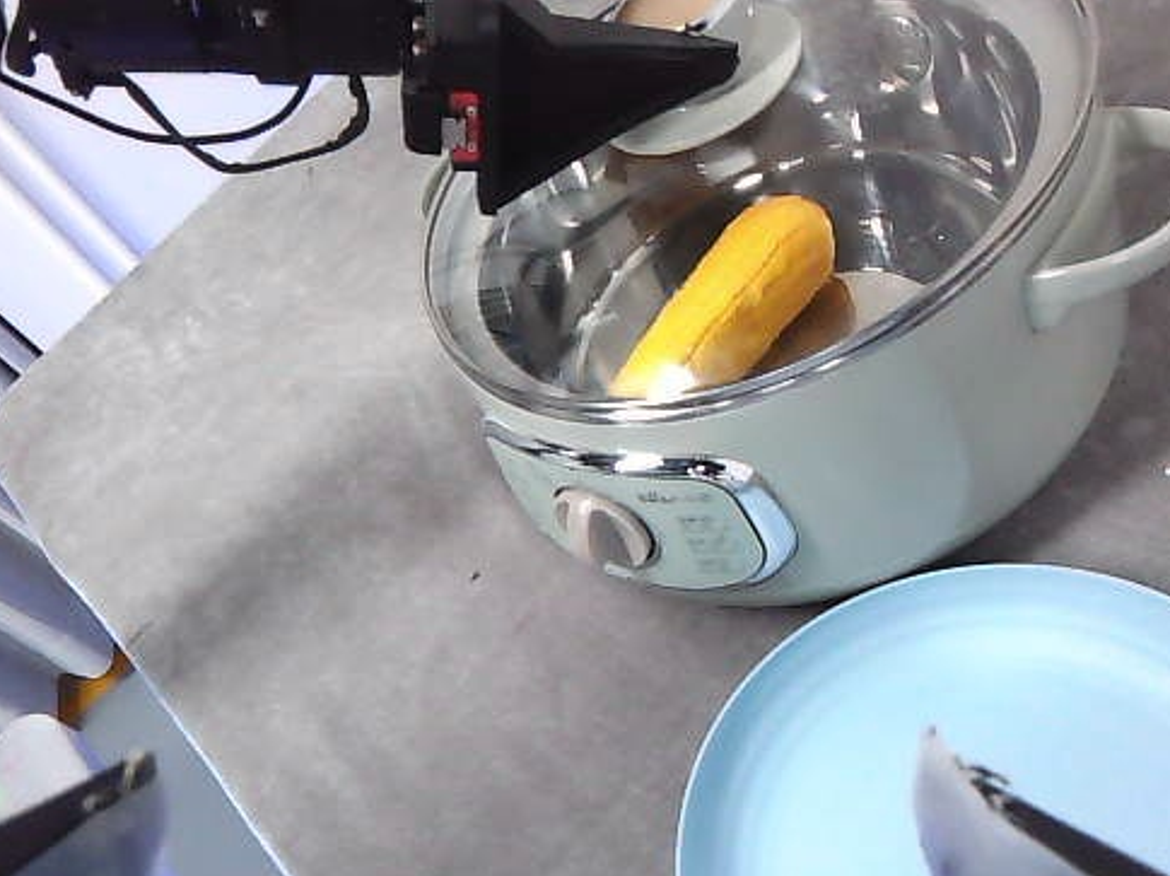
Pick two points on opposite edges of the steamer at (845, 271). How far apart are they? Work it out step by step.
Actual size: about 22.9 cm
Opposite edges: (505, 482), (1108, 109)
Apparent size = sqrt((1108 - 505)^2 + (482 - 109)^2) = 709 px
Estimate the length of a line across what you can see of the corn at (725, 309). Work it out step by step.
Actual size: about 4.4 cm
Opposite edges: (691, 276), (769, 351)
Apparent size = sqrt((769 - 691)^2 + (351 - 276)^2) = 108 px
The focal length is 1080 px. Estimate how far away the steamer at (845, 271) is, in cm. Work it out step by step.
Distance from the camera = focal length * actual size / apparent size = 1080 * 22.9 / 709 = 34.9 cm
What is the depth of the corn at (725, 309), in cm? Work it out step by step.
Distance from the camera = focal length * actual size / apparent size = 1080 * 4.4 / 108 = 44.0 cm
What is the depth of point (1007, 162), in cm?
39.5
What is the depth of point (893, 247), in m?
0.47
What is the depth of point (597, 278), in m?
0.49
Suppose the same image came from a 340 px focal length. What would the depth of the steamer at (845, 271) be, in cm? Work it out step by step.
Distance from the camera = focal length * actual size / apparent size = 340 * 22.9 / 709 = 11.0 cm
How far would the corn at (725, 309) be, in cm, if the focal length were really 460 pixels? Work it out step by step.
Distance from the camera = focal length * actual size / apparent size = 460 * 4.4 / 108 = 18.7 cm
